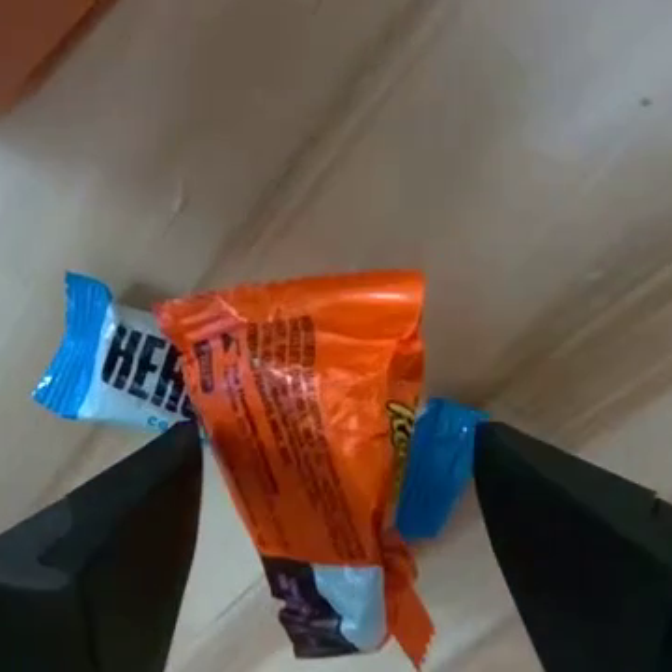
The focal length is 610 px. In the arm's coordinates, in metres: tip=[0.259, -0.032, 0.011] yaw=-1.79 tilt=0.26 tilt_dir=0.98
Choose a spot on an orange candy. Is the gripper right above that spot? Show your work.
Orange candy: at (308, 439)
Going straight down, the gripper lands at: (340, 447)
Offset right in the picture ≈ -0.003 m
Offset up in the picture ≈ 0.008 m
Picture right, in the arm's axes = (cos(yaw), sin(yaw)) = (cos(-1.79), sin(-1.79)) = (-0.217, -0.976)
Picture up, in the arm's axes = (-sin(yaw), cos(yaw)) = (0.976, -0.217)
Move = offset right · picture right + offset up · picture up = -0.003 · (-0.217, -0.976) + 0.008 · (0.976, -0.217) = (0.008, 0.001) m
New position = tip + move = (0.259, -0.032) + (0.008, 0.001) = (0.267, -0.031) m
Distance to move = √(0.008² + 0.001²) = 0.008 m
Lined up (within 0.02 m)? 0.008 < 0.02, so yes
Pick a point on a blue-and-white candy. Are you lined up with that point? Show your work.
Blue-and-white candy: at (111, 364)
Going straight down, the gripper lands at: (340, 447)
Offset right in the picture ≈ -0.051 m
Offset up in the picture ≈ 0.009 m
Picture right, in the arm's axes = (cos(yaw), sin(yaw)) = (cos(-1.79), sin(-1.79)) = (-0.217, -0.976)
Picture up, in the arm's axes = (-sin(yaw), cos(yaw)) = (0.976, -0.217)
Move = offset right · picture right + offset up · picture up = -0.051 · (-0.217, -0.976) + 0.009 · (0.976, -0.217) = (0.020, 0.048) m
New position = tip + move = (0.259, -0.032) + (0.020, 0.048) = (0.279, 0.016) m
Distance to move = √(0.020² + 0.048²) = 0.052 m
Lined up (within 0.02 m)? 0.052 ≥ 0.02, so no
